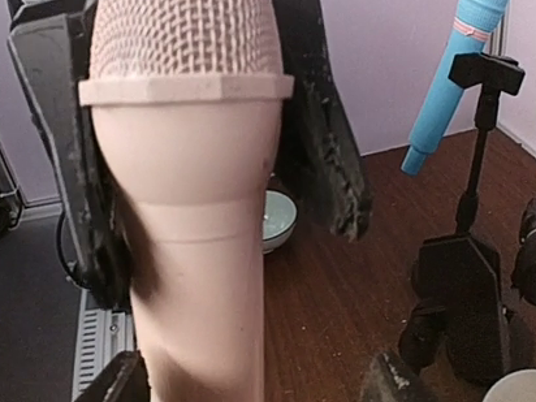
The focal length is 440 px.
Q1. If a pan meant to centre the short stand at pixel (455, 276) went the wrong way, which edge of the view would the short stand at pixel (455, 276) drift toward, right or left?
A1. right

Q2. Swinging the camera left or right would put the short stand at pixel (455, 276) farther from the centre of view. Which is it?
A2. left

